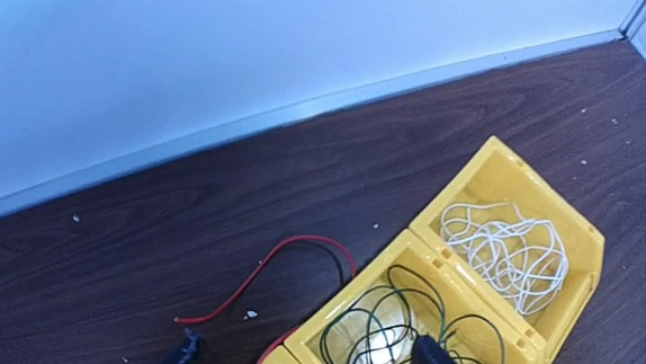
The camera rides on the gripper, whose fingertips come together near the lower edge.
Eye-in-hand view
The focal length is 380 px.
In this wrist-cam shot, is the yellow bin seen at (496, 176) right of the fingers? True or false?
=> True
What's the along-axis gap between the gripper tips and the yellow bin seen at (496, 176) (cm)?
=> 21
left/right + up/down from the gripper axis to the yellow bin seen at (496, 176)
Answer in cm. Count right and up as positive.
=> [17, -5]
